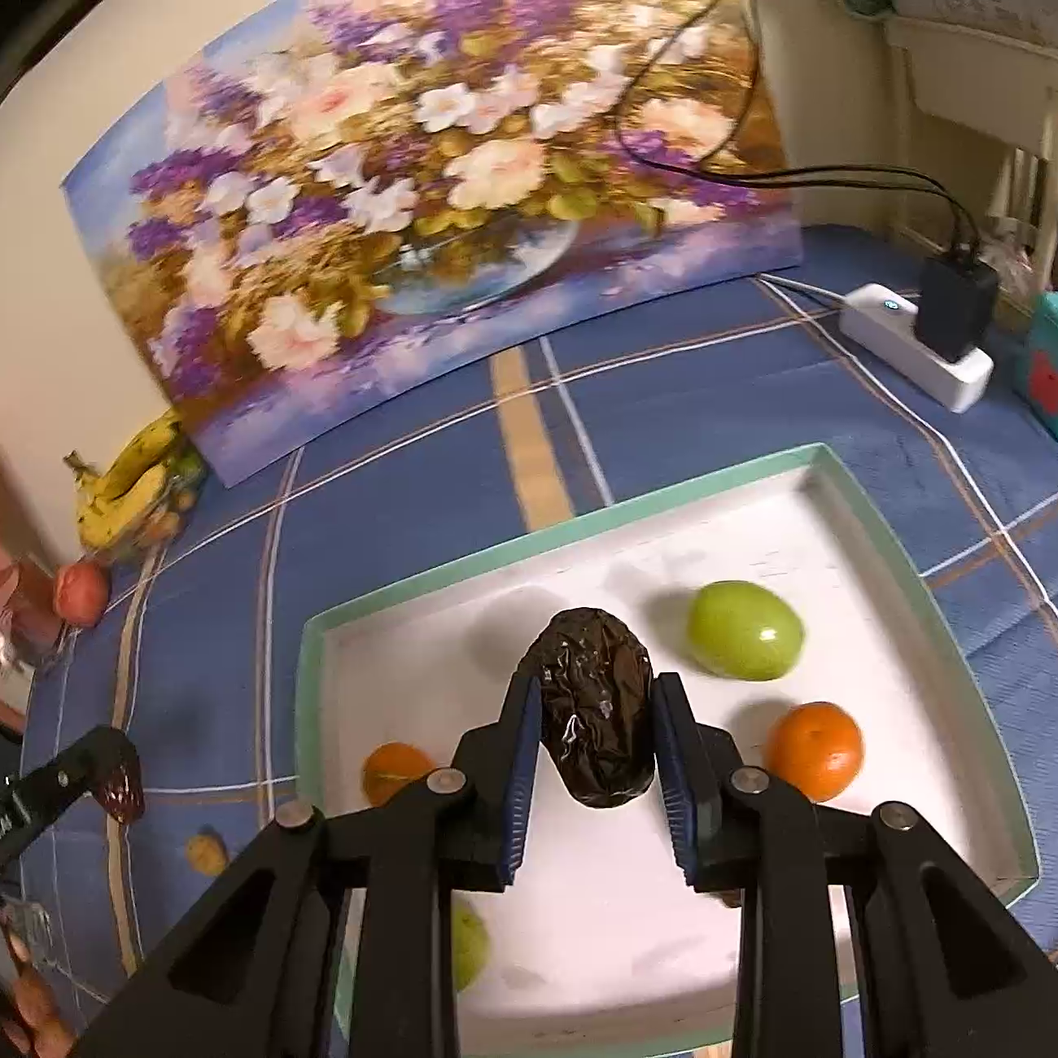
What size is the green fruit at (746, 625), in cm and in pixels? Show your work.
True size ≈ 3.8 cm
Endpoints: (737, 678), (754, 583)
Apparent size = sqrt((754 - 737)^2 + (678 - 583)^2) = 97 px
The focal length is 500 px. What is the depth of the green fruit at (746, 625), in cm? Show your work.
Depth = focal length * true size / apparent size = 500 * 3.8 / 97 = 19.6 cm
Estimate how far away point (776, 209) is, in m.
0.33
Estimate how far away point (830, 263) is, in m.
0.37
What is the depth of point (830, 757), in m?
0.15
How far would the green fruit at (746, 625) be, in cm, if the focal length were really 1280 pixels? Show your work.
Depth = focal length * true size / apparent size = 1280 * 3.8 / 97 = 50.1 cm
